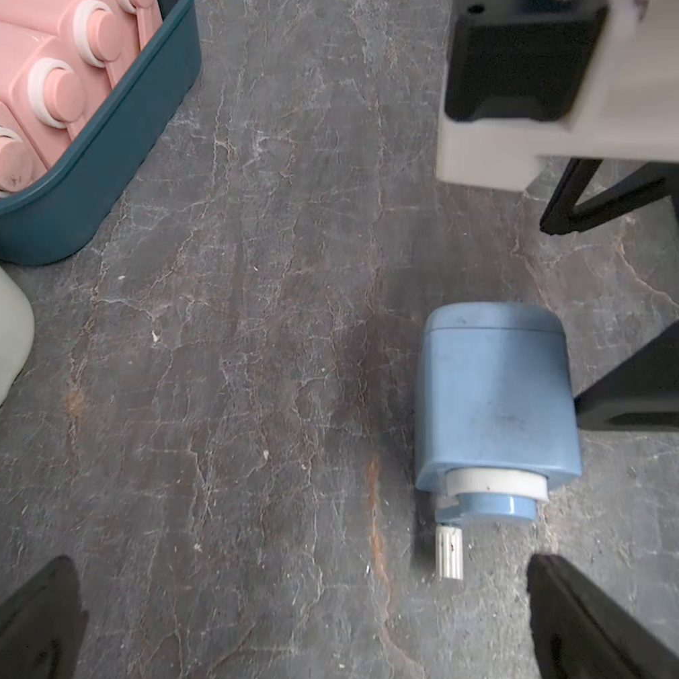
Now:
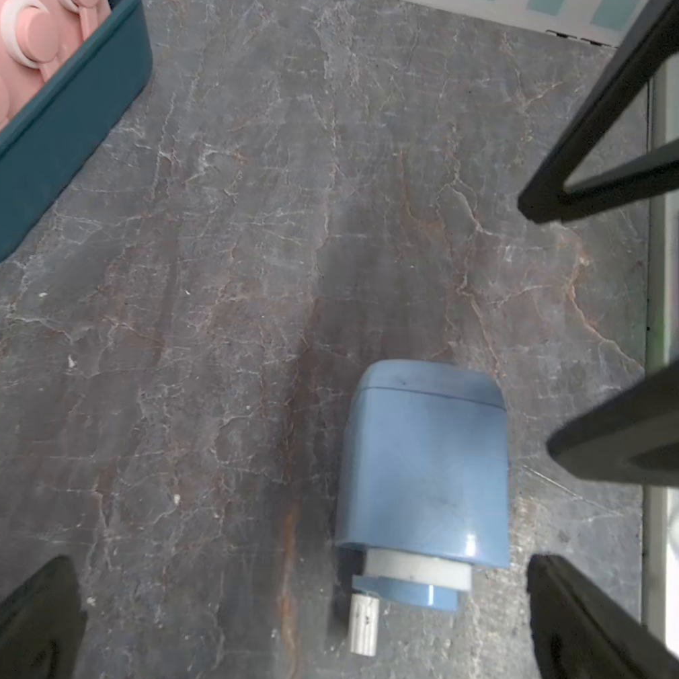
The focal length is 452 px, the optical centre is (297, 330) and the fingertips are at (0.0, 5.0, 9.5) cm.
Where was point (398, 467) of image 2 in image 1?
[467, 394]
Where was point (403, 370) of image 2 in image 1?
[462, 311]
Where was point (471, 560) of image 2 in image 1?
[545, 471]
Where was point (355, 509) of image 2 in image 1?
[432, 436]
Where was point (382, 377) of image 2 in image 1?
[444, 319]
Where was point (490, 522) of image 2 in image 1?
[559, 435]
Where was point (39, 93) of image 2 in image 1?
[115, 89]
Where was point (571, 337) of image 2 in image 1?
[623, 290]
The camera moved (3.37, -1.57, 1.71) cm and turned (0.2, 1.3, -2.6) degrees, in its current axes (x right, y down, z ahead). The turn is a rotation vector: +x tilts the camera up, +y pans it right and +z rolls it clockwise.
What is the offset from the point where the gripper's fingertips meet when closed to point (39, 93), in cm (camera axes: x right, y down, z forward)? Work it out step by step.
Match in image 1: (115, 89)
Lens distortion: small
Corrected for the turn = (115, 89) rotated by (-0.2, -1.3, 2.6) degrees = (115, 81)
Parallax in x = 115 - 39 = 76 px
Pixels from centre = 115 - 297 = -182 px
Depth = (focal length * move right - pixels from centre * move ahead) / parallax = (452 * 3.37 - (-182) * 1.71) / 76 = (1523.24 - (-311.22)) / 76 = 1834.46 / 76 = 24.1 cm
Right of the camera ≈ -13.8 cm
Down from the camera ≈ -11.9 cm
Offset = (right, down, depth) - fingertips = (-13.8, -11.9, 24.1) - (0.0, 5.0, 9.5) = (-13.8, -16.9, 14.6) cm
Is that point where the fingertips would close? no
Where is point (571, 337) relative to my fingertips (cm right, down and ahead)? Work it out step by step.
Match in image 1: (623, 290)
Lens distortion: small
Corrected for the turn = (623, 290) rotated by (-0.2, -1.3, 2.6) degrees = (609, 307)
Parallax in x = 609 - 571 = 38 px
Pixels from centre = 609 - 297 = 312 px
Depth = (focal length * move right - pixels from centre * move ahead) / parallax = (452 * 3.37 - 312 * 1.71) / 38 = (1523.24 - 533.52) / 38 = 989.72 / 38 = 26.0 cm
Right of the camera = (x - centre x) * depth / focal length = (571 - 297) * 26.0 / 452 = 15.8 cm
Down from the camera = (y - centre y) * depth / focal length = (337 - 330) * 26.0 / 452 = 0.4 cm
Offset = (right, down, depth) - fingertips = (15.8, 0.4, 26.0) - (0.0, 5.0, 9.5) = (15.8, -4.6, 16.5) cm
Is that point where the fingertips would close? no
